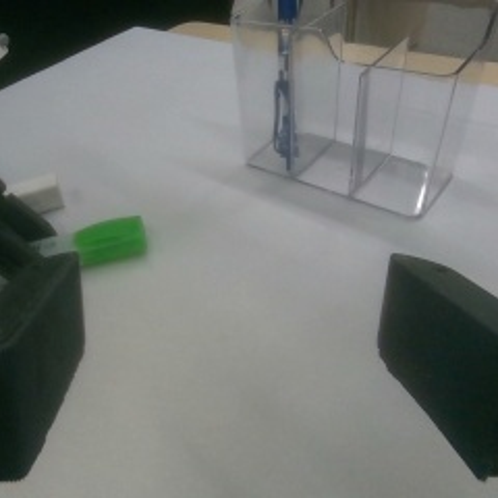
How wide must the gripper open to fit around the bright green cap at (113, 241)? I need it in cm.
2.4 cm.
